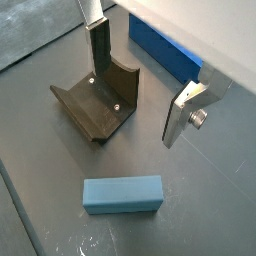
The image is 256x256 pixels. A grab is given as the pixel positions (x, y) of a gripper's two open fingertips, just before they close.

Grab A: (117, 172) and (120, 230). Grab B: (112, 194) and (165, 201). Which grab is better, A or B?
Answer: A

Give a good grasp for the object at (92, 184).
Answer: [[123, 237], [126, 167]]

